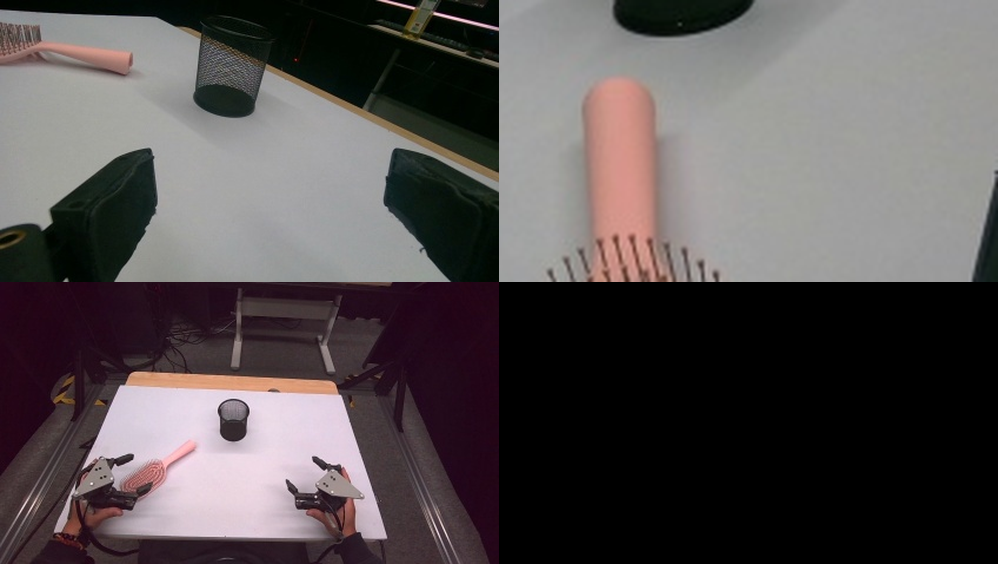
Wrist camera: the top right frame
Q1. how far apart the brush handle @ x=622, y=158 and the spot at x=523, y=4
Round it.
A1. The spot at x=523, y=4 lies at a distance from the brush handle @ x=622, y=158 of about 0.23 m.

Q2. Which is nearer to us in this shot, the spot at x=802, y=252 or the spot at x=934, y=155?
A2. Between the spot at x=802, y=252 and the spot at x=934, y=155, the one closer to the camera is the spot at x=802, y=252.

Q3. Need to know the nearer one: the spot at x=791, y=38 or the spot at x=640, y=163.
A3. Measured from the camera, the closer of the spot at x=791, y=38 and the spot at x=640, y=163 is the spot at x=640, y=163.

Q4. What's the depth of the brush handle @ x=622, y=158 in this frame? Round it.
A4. The depth of the brush handle @ x=622, y=158 is 0.21 m.

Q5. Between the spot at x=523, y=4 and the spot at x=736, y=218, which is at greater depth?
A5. Given the spot at x=523, y=4 and the spot at x=736, y=218, the farther one from the lens is the spot at x=523, y=4.

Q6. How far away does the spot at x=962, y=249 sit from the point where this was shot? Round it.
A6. The depth of the spot at x=962, y=249 is 0.21 m.

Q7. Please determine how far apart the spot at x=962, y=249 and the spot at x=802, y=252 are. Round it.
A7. The actual distance between the spot at x=962, y=249 and the spot at x=802, y=252 is close to 0.05 m.

